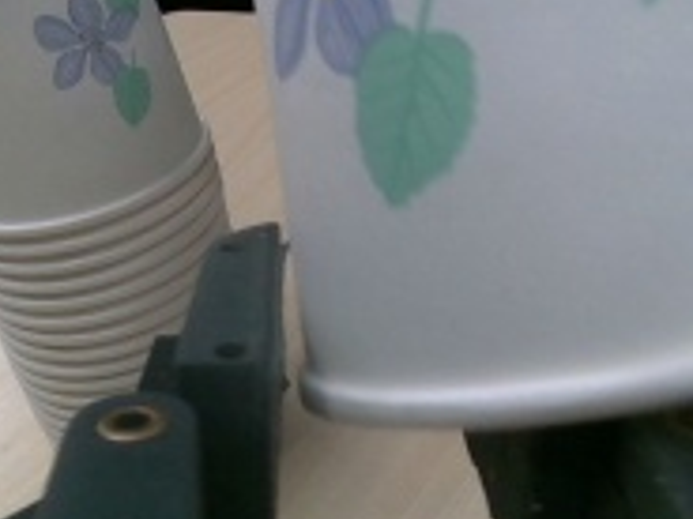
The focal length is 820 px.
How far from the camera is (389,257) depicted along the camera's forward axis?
7.8 cm

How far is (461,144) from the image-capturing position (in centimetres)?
7.2

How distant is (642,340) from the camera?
6.9cm

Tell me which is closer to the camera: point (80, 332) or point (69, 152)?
point (69, 152)

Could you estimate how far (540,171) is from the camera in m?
0.070

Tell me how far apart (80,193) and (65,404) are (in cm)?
6.6

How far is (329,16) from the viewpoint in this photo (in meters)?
0.078

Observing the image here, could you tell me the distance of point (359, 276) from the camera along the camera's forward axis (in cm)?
8.1

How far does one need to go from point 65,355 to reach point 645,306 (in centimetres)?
17.1

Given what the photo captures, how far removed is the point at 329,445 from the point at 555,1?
0.206 meters

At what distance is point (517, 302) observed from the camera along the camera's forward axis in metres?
0.072

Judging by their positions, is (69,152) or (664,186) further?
(69,152)

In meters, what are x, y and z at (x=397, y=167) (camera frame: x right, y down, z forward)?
(0.005, -0.008, 0.075)

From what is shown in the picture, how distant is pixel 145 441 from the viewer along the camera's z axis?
0.069 meters

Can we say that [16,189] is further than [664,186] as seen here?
Yes

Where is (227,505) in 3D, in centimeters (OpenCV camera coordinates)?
(-1.1, 2.4, 7.8)

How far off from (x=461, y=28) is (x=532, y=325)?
2.6 cm

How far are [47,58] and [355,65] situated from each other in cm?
11.8

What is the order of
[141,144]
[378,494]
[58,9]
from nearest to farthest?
[58,9], [141,144], [378,494]

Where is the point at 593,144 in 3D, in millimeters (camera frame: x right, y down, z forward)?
(20, -9, 68)

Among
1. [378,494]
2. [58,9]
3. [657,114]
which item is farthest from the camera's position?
[378,494]

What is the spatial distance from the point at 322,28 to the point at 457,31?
0.015 meters

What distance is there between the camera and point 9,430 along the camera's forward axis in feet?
0.916
